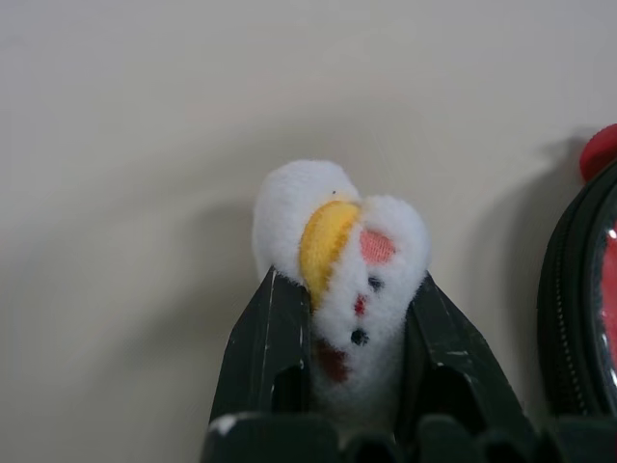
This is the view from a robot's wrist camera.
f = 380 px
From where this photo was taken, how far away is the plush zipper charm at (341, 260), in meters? 0.07
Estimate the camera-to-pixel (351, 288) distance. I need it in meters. 0.07
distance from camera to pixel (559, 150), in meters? 0.14
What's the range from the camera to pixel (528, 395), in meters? 0.10
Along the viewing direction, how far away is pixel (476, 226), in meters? 0.12
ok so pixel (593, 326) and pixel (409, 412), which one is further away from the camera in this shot pixel (593, 326)
